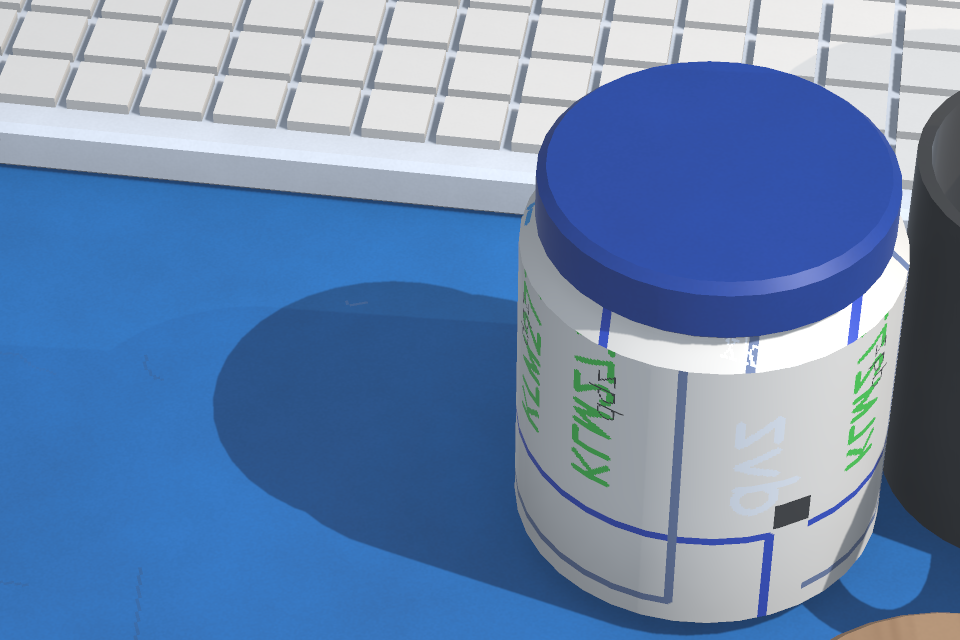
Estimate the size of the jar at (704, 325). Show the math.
Physical size ≈ 12.0 cm
Endpoints: (668, 619), (737, 63)
Size in the image = √((737 − 668)² + (619 − 63)²) = 560 px
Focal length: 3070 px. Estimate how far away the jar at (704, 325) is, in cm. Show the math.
Depth = focal length × physical size ÷ size in the image = 3070 × 12.0 ÷ 560 = 65.8 cm
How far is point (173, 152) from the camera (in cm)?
77.3
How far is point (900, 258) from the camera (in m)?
0.636
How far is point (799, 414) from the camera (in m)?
0.625
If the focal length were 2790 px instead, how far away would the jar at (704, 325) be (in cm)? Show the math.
Depth = focal length × physical size ÷ size in the image = 2790 × 12.0 ÷ 560 = 59.8 cm
